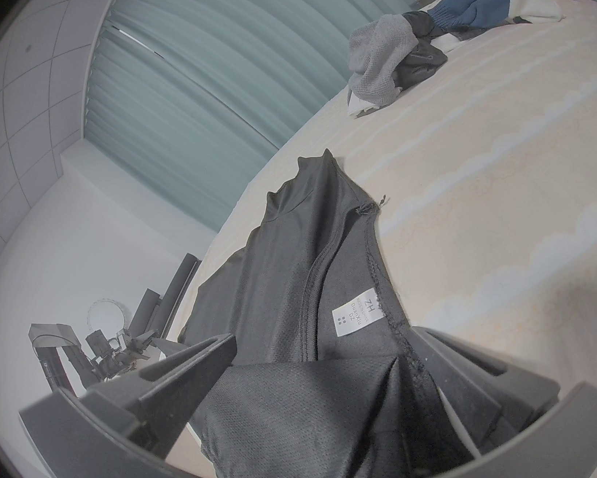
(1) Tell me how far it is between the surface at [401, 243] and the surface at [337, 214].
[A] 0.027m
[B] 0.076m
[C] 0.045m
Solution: B
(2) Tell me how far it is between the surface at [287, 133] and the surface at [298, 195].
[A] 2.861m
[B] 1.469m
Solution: B
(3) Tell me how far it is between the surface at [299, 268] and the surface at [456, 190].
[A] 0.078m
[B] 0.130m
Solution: B
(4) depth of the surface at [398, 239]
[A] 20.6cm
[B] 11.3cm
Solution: B
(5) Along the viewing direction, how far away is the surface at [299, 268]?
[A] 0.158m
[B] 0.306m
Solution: A
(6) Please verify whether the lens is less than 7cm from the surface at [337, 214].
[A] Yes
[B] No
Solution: B
